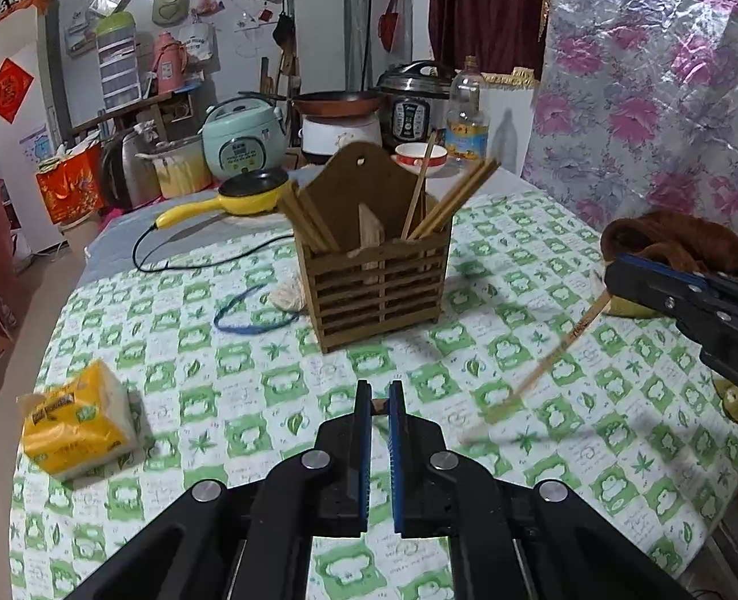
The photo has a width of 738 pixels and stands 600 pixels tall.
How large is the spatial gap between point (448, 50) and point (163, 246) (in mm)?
1011

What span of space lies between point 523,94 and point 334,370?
869 mm

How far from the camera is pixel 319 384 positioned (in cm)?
34.0

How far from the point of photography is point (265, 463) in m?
0.27

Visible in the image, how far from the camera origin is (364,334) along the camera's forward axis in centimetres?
37.6

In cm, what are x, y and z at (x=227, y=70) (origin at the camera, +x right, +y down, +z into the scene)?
(-93.5, -150.0, 180.1)

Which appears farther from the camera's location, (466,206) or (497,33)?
(497,33)

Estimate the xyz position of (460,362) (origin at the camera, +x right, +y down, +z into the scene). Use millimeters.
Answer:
(96, 65, 356)

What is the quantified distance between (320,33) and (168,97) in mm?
1002

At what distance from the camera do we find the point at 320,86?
1.97m

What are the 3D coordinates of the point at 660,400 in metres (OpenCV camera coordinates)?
(0.333, 0.114, 0.286)

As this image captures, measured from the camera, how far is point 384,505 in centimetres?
24.6

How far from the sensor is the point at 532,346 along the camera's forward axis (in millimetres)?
365

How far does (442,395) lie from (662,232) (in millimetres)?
505

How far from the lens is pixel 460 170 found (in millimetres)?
809

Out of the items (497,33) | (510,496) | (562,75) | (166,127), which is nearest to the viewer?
(510,496)

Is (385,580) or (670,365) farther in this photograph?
(670,365)

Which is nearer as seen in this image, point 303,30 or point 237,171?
point 237,171

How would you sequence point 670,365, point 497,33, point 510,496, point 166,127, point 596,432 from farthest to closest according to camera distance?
point 166,127 → point 497,33 → point 670,365 → point 596,432 → point 510,496

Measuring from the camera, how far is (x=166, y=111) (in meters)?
1.55

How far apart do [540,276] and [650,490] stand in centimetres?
32.8

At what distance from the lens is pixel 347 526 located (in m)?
0.07

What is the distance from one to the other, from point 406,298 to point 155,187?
85.5 centimetres
